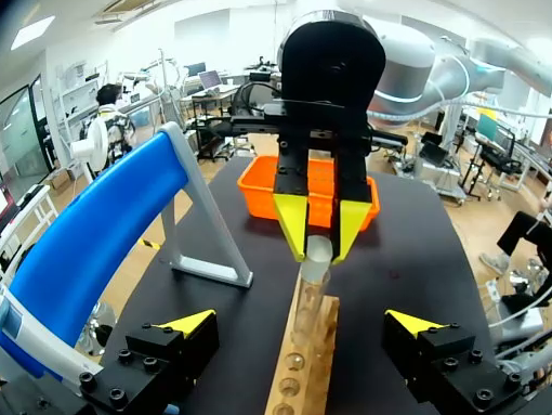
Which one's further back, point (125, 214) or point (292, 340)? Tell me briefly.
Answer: Point (292, 340) is farther.
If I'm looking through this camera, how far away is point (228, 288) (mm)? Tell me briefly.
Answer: The depth is 375 millimetres.
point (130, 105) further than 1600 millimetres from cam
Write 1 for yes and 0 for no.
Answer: 1
